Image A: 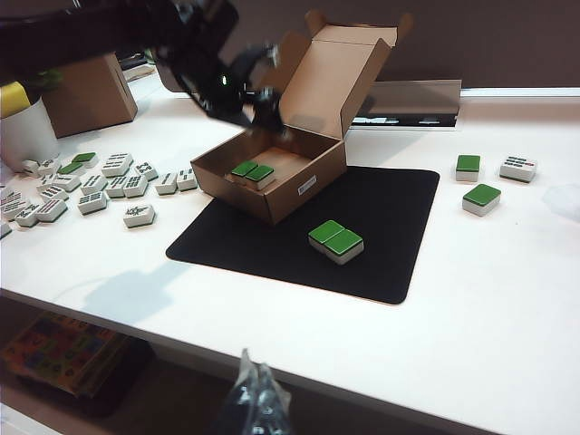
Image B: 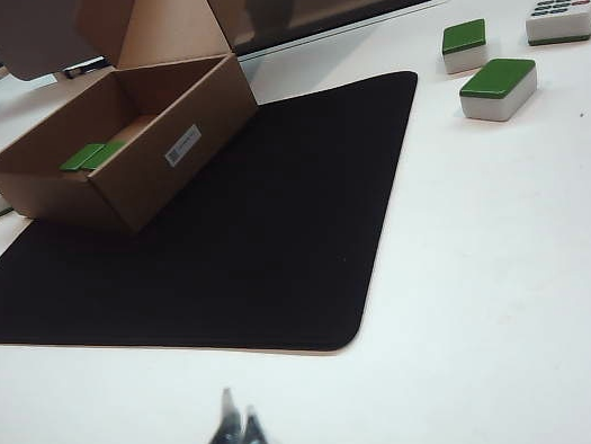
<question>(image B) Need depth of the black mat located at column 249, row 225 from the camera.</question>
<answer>0.361 metres.</answer>
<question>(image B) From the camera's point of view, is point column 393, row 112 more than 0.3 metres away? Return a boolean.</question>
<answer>True</answer>
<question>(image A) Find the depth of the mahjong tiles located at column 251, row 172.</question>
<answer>0.729 metres.</answer>
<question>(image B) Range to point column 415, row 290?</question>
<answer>0.264 metres.</answer>
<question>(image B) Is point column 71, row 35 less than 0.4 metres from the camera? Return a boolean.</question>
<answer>False</answer>
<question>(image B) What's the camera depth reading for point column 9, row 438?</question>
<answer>0.291 metres.</answer>
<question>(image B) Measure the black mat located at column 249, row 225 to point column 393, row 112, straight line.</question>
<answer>0.149 metres.</answer>
